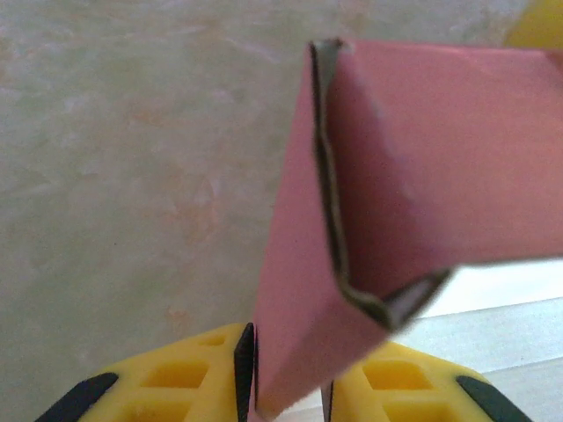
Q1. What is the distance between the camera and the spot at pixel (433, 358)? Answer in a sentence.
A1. Its depth is about 7.0 cm.

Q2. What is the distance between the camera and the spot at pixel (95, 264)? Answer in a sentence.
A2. Its depth is about 14.6 cm.

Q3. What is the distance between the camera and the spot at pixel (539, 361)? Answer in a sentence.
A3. Its depth is about 15.7 cm.

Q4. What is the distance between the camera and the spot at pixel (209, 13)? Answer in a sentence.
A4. Its depth is about 26.1 cm.

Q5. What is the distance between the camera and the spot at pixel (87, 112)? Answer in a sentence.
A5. Its depth is about 18.9 cm.

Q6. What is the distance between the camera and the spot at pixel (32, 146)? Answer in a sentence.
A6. Its depth is about 17.2 cm.

